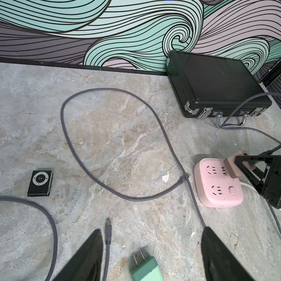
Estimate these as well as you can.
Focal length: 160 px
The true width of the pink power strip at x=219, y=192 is 3.7 inches.
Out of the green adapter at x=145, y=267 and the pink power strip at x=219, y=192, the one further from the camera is the pink power strip.
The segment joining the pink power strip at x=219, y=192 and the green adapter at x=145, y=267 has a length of 7.5 inches.
